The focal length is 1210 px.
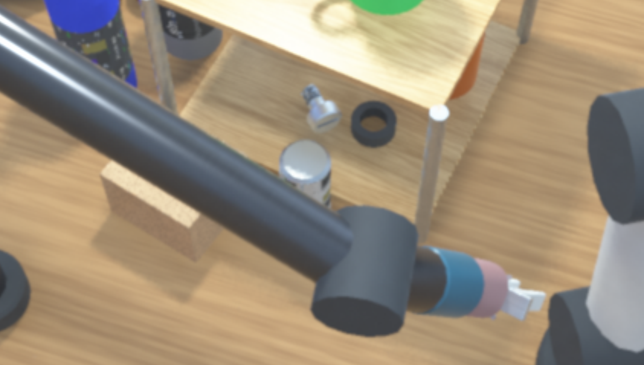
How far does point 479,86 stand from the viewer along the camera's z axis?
56.46 inches

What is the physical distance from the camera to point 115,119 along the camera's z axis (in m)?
0.839

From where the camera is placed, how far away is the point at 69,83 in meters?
0.836

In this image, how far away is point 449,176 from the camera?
137.2 cm

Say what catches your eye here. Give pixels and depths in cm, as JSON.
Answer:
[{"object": "bolt", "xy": [321, 110], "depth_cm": 137.2}]

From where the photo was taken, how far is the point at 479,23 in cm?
118.0

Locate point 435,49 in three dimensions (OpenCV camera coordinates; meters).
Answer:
(0.109, -0.127, 1.165)

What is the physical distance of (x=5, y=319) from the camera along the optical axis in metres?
1.271

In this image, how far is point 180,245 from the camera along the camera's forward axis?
4.307 ft

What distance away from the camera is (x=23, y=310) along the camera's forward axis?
129.2 centimetres

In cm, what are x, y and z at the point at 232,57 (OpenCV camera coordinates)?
(-10.6, -14.9, 145.4)
